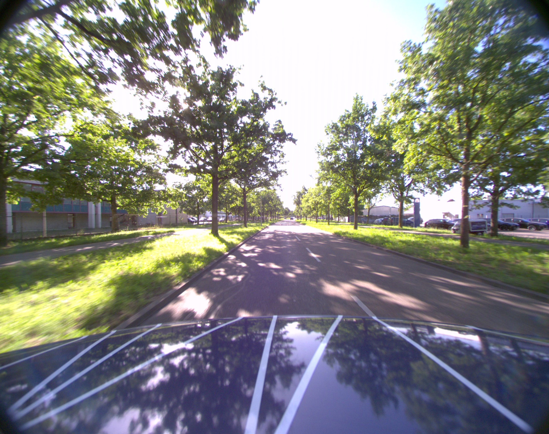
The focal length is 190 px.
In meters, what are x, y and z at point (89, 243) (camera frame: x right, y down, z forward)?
(-10.30, 1.33, 10.68)

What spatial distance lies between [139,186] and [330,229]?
20.8m

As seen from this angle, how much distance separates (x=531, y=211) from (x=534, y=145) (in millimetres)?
44704

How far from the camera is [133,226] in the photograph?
4052 cm

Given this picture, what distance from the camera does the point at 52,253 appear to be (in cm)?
819

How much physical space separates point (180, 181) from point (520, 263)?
42.5 m

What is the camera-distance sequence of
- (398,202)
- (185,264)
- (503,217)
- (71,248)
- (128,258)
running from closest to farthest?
(185,264), (128,258), (71,248), (398,202), (503,217)

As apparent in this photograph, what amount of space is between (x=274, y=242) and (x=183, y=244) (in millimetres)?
5526

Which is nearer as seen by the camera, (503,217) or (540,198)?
(540,198)

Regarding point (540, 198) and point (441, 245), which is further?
point (540, 198)

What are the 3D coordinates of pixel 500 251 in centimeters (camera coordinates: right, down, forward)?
(951, 135, 814)

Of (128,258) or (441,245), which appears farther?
(441,245)

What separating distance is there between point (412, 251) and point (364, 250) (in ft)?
6.62

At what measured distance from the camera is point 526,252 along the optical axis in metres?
7.71

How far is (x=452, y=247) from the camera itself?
355 inches

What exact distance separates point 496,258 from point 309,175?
1681cm

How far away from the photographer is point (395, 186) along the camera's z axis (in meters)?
21.6

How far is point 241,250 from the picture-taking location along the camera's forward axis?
33.2 ft

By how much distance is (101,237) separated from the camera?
1433cm

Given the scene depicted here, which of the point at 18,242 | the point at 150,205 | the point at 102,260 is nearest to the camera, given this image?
the point at 102,260

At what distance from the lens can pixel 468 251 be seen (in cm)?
784

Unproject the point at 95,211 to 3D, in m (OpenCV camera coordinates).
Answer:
(-30.74, -1.38, 32.97)

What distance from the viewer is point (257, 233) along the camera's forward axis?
1902cm
